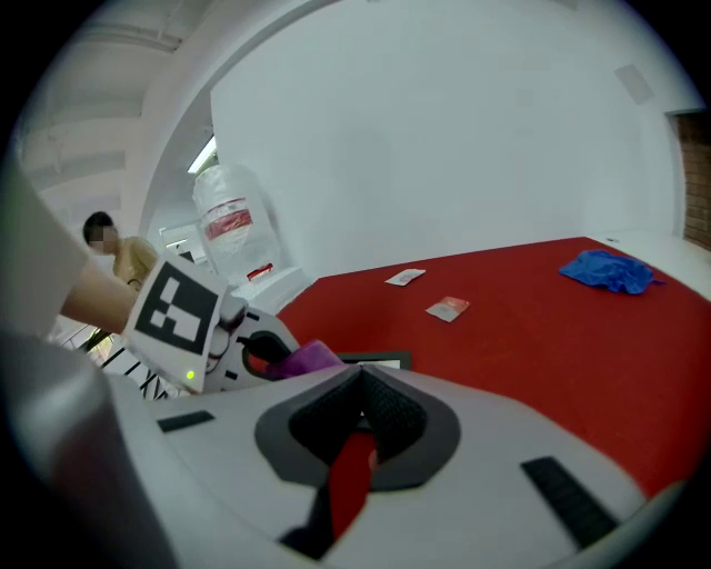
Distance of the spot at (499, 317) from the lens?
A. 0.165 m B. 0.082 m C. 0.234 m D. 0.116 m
C
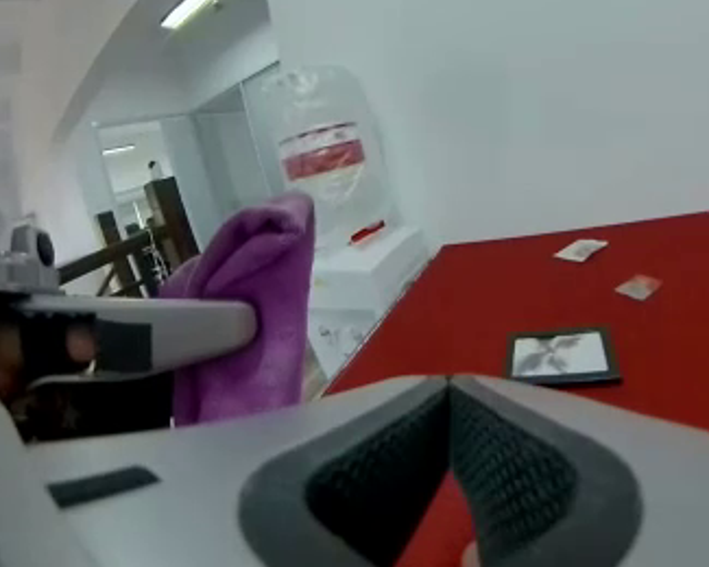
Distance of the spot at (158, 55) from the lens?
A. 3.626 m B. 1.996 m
A
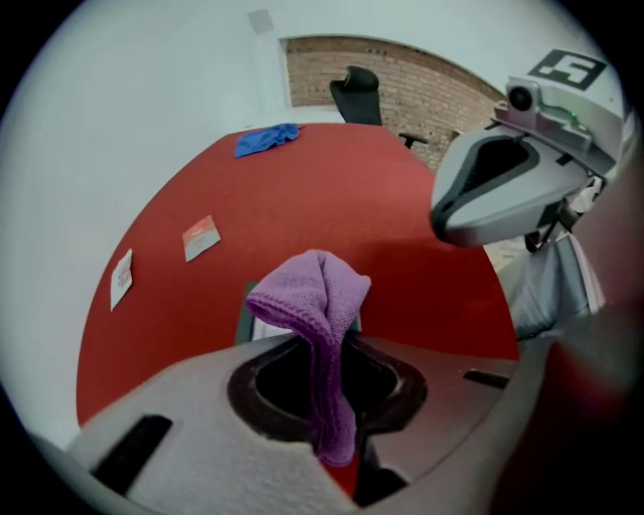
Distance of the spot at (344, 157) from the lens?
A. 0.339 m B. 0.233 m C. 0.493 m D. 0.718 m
A
